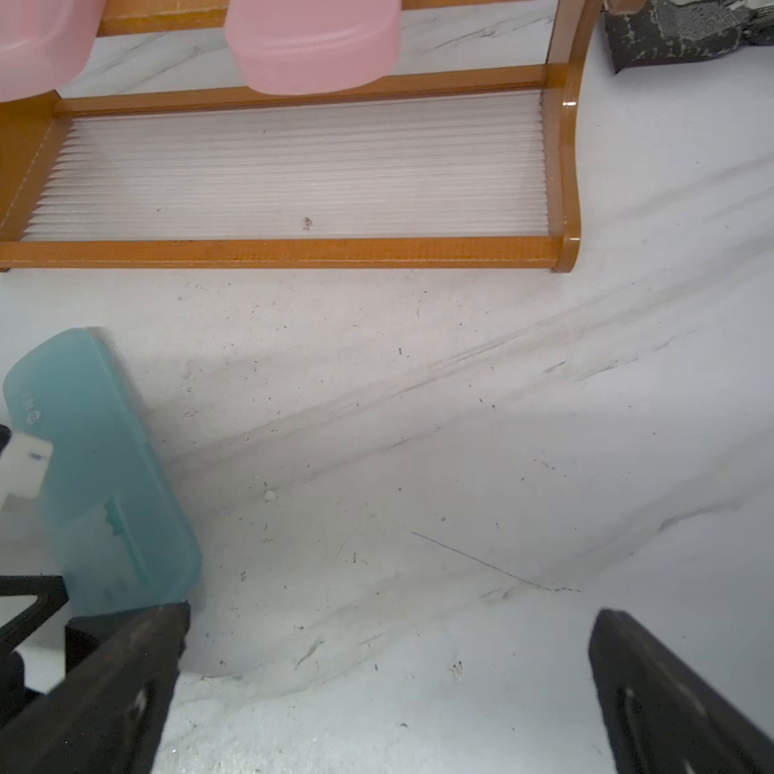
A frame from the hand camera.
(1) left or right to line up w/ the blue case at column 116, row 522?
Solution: left
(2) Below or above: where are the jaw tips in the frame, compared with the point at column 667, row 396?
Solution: below
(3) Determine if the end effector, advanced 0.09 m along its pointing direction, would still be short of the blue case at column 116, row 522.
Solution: yes
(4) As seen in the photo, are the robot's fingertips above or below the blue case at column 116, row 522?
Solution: below
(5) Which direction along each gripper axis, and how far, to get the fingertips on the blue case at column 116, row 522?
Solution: left 0.175 m; down 0.107 m; forward 0.147 m
